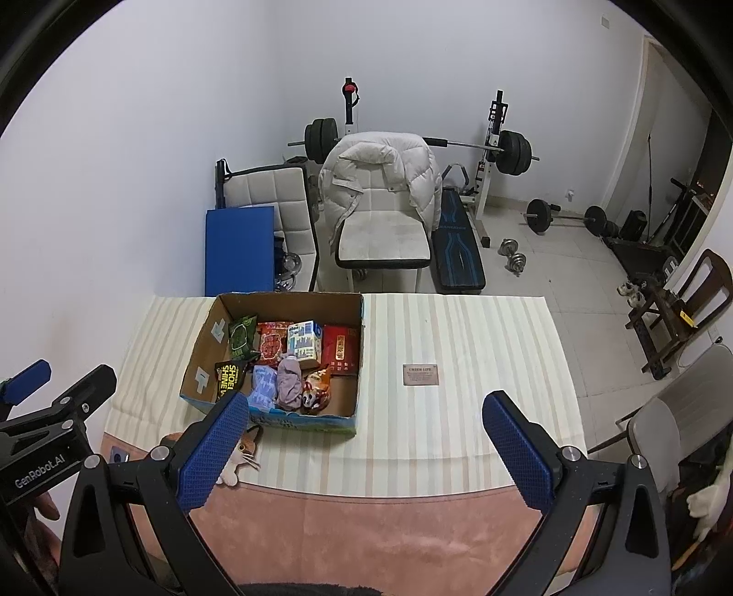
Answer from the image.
Query: between the spot at pixel [503, 178] and the small brown label at [421, 374] which is further from camera
Result: the spot at pixel [503, 178]
Query: between the spot at pixel [220, 220] and the spot at pixel [312, 543] which is further from camera
Result: the spot at pixel [220, 220]
Query: between the spot at pixel [234, 198] and the spot at pixel [425, 336] which is further from camera
Result: the spot at pixel [234, 198]
Query: between the spot at pixel [419, 220] and the spot at pixel [563, 216] which is further from camera
Result: the spot at pixel [563, 216]
Query: If you measured straight from the small brown label at [421, 374] to the spot at pixel [503, 178] with a ruler, what would you get? No need to be exact.
Result: 214 cm
